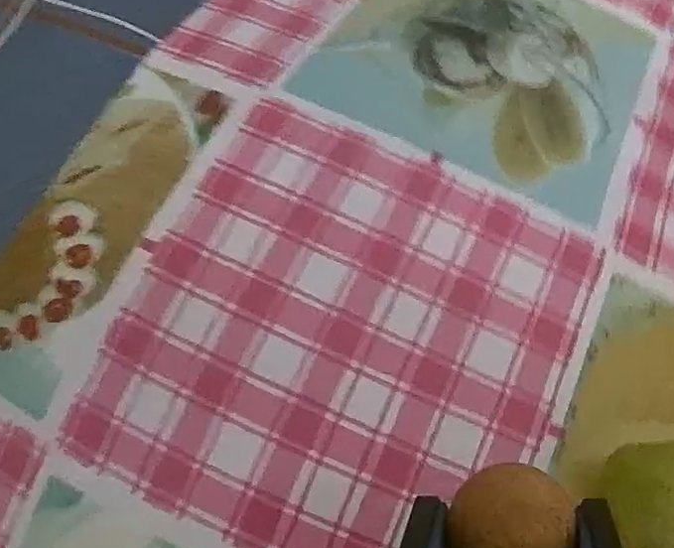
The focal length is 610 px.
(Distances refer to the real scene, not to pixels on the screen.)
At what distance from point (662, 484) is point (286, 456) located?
0.304 feet

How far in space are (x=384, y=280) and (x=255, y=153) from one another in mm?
57

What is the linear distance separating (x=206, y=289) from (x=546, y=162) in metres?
0.11

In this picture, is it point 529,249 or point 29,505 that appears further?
point 529,249

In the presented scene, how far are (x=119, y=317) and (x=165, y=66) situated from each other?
90 mm

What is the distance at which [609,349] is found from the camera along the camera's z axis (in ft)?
0.54

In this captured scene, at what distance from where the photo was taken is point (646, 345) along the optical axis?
0.16 meters

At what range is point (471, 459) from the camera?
5.90 inches

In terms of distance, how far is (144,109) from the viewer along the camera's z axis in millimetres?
191

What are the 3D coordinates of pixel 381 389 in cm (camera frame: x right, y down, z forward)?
(1.1, 3.0, 15.7)

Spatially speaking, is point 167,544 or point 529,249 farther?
point 529,249

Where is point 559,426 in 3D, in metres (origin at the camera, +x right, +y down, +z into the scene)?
(0.060, 0.041, 0.153)

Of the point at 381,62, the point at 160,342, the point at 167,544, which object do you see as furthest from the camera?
the point at 381,62

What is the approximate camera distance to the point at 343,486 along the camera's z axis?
0.15 metres

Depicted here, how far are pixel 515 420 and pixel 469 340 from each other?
0.084 feet

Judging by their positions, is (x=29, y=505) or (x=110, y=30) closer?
(x=29, y=505)

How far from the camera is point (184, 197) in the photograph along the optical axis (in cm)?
17.8

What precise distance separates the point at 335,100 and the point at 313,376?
3.58 inches

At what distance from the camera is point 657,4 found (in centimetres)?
22.9

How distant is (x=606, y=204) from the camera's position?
0.604 feet

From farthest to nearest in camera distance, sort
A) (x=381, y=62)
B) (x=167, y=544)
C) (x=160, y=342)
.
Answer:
(x=381, y=62) → (x=160, y=342) → (x=167, y=544)

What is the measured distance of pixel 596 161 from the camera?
0.19 metres

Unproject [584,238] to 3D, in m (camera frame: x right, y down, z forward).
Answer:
(0.076, -0.012, 0.177)
